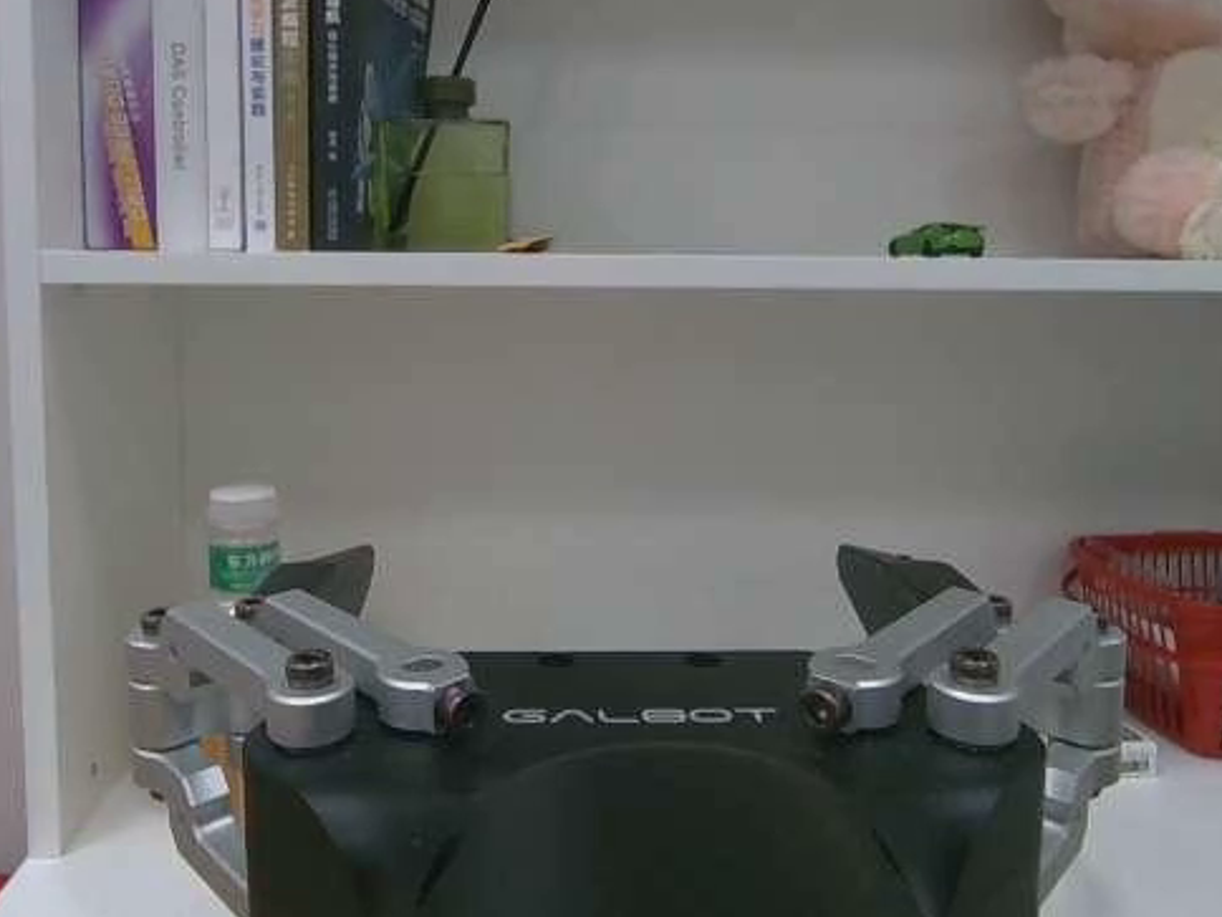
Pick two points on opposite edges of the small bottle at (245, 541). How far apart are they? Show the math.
Actual size: about 4.0 cm
Edge pixels: (208, 541), (278, 541)
Size in pixels = 278 - 208 = 70 px
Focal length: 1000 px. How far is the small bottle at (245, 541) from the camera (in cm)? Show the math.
Depth = focal length * actual size / size in pixels = 1000 * 4.0 / 70 = 57.1 cm
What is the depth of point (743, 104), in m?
0.788
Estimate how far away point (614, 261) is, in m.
0.552
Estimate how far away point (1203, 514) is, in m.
0.841
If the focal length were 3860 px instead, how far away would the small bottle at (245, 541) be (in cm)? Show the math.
Depth = focal length * actual size / size in pixels = 3860 * 4.0 / 70 = 220.6 cm
